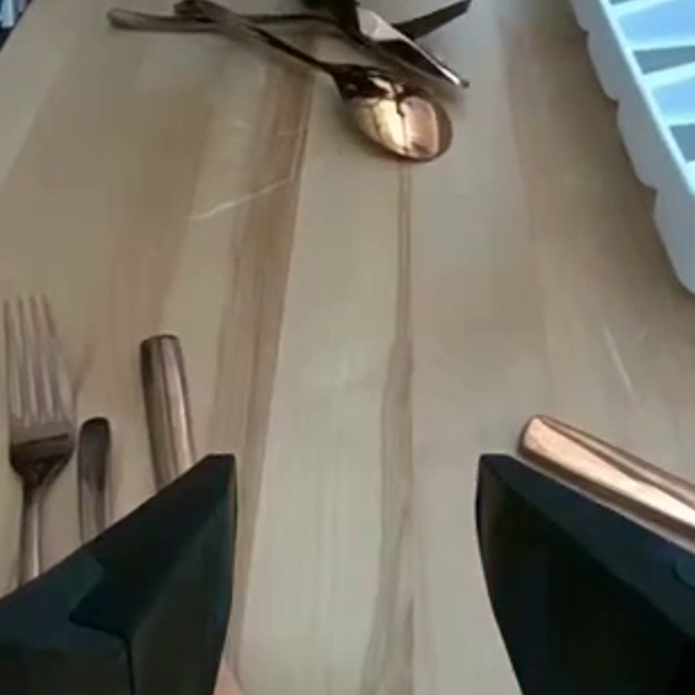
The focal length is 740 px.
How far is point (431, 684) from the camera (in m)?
0.19
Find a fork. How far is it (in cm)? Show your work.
Location: (42, 395)
Edges: (9, 439), (75, 436)
Size in pixels = √((75 − 9)² + (439 − 436)²) = 66 px
Actual size ≈ 2.3 cm
Depth = focal length × actual size ÷ size in pixels = 740 × 2.3 ÷ 66 = 25.8 cm
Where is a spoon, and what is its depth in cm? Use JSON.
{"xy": [402, 119], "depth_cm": 33.2}
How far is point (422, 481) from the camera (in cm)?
22.8
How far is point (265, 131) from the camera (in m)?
0.35
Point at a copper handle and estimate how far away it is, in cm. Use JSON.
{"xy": [618, 477], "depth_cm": 22.1}
